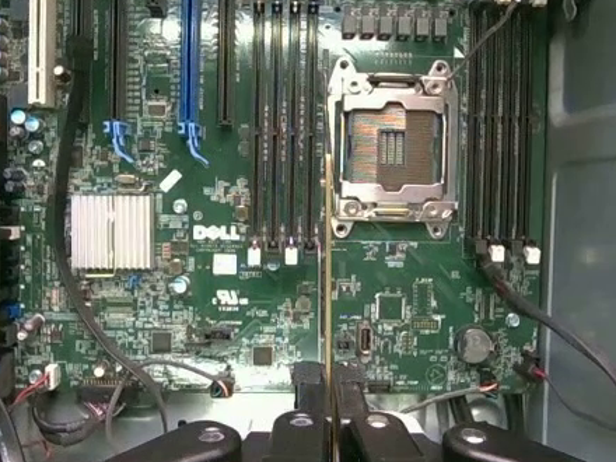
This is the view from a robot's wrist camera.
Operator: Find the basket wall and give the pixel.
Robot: basket wall not found
